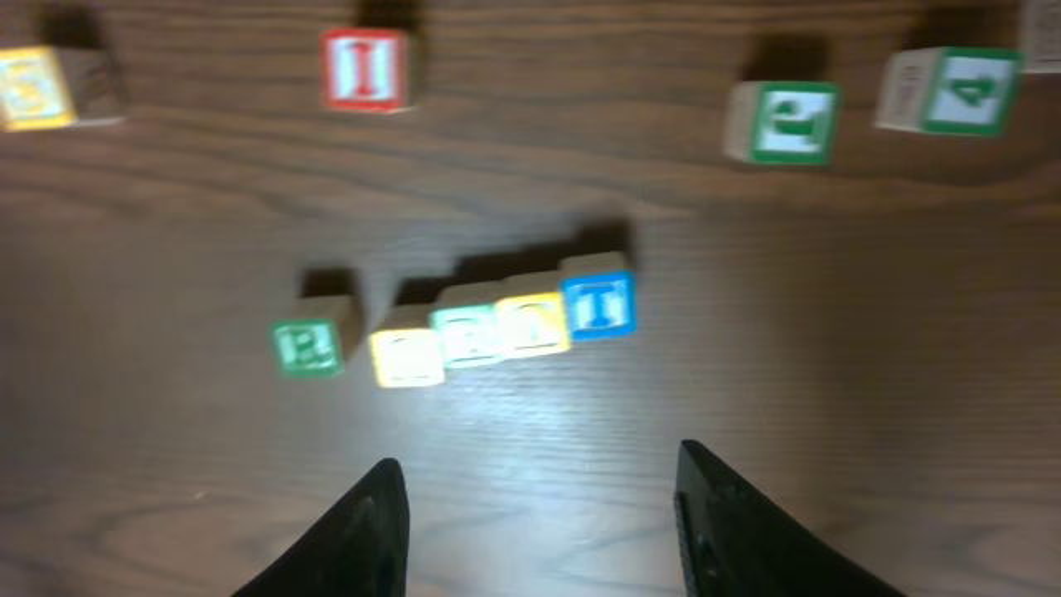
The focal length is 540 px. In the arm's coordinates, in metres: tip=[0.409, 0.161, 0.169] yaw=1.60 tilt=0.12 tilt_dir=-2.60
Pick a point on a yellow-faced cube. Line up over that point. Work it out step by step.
Yellow-faced cube: pixel (532, 320)
Going straight down, the gripper lands at: (549, 252)
Error right in the image ≈ -0.007 m
Error up in the image ≈ -0.025 m
Image right, in the arm's axes = (cos(yaw), sin(yaw)) = (cos(1.60), sin(1.60)) = (-0.029, 1.000)
Image up, in the arm's axes = (-sin(yaw), cos(yaw)) = (-1.000, -0.029)
Move = error right × image right + error up × image up = -0.007 × (-0.029, 1.000) + (-0.025) × (-1.000, -0.029) = (0.025, -0.006) m
New position = tip + move = (0.409, 0.161) + (0.025, -0.006) = (0.434, 0.155) m
Length of the move = √(0.025² + (-0.006)²) = 0.026 m
Lined up before moving (within 0.02 m)? 0.026 ≥ 0.02, so no
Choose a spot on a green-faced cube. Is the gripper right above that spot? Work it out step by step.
Green-faced cube: pixel (949, 92)
Going straight down, the gripper lands at: (549, 252)
Error right in the image ≈ 0.149 m
Error up in the image ≈ 0.072 m
Image right, in the arm's axes = (cos(yaw), sin(yaw)) = (cos(1.60), sin(1.60)) = (-0.029, 1.000)
Image up, in the arm's axes = (-sin(yaw), cos(yaw)) = (-1.000, -0.029)
Move = error right × image right + error up × image up = 0.149 × (-0.029, 1.000) + 0.072 × (-1.000, -0.029) = (-0.076, 0.147) m
New position = tip + move = (0.409, 0.161) + (-0.076, 0.147) = (0.333, 0.308) m
Length of the move = √((-0.076)² + 0.147²) = 0.165 m
Lined up (within 0.02 m)? 0.165 ≥ 0.02, so no
